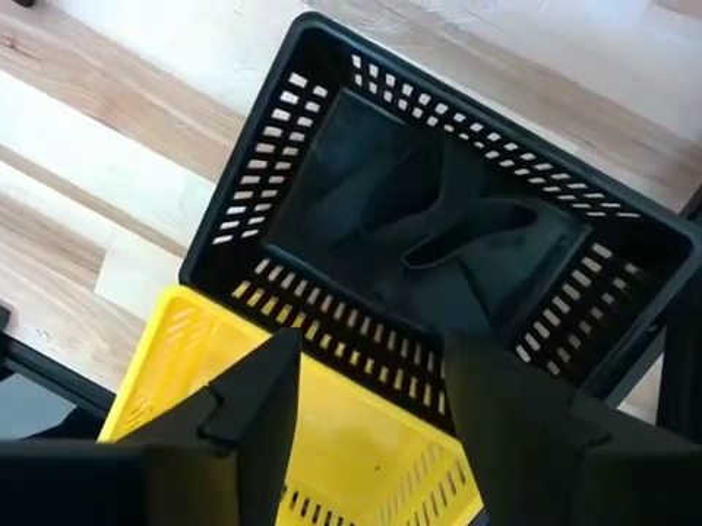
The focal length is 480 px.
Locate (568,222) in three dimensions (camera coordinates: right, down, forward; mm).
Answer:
(94, -17, 210)

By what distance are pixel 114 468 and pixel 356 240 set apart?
19.2cm

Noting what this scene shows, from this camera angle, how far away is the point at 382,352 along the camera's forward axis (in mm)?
209

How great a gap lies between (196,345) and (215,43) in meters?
0.14

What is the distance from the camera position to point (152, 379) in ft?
0.69

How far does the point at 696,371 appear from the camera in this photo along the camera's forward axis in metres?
0.16

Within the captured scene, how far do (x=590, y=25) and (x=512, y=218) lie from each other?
8.1cm

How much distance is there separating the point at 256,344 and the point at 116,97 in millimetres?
140

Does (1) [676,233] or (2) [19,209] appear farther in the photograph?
(2) [19,209]

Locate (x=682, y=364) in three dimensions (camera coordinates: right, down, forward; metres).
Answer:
(0.112, 0.034, 0.165)

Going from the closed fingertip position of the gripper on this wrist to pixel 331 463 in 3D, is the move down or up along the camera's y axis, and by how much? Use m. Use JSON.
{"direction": "down", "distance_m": 0.092}

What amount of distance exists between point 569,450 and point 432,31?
7.28 inches

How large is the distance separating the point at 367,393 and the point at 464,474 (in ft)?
0.20

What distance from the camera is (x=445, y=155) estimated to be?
206 mm

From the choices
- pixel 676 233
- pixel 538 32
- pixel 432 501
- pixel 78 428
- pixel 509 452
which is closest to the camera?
pixel 509 452

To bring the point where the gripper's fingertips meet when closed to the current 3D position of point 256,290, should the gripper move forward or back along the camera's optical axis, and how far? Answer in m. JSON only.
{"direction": "forward", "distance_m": 0.093}

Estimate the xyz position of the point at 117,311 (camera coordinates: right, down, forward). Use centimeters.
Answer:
(-12.9, 2.7, 25.5)

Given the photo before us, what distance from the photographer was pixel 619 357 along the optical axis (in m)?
0.17

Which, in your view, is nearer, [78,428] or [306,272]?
[306,272]

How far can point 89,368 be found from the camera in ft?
0.88

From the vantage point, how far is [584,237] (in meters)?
0.21

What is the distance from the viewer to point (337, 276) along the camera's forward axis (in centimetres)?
22.8

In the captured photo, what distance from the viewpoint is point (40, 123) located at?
0.760 feet

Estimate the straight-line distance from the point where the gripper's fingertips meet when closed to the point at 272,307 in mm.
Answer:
97

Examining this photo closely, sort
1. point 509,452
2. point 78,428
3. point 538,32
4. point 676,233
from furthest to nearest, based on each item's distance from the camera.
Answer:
point 78,428
point 538,32
point 676,233
point 509,452

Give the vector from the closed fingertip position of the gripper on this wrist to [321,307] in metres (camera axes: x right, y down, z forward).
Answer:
(-0.019, 0.001, 0.105)

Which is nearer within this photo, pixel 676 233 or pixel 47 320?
pixel 676 233
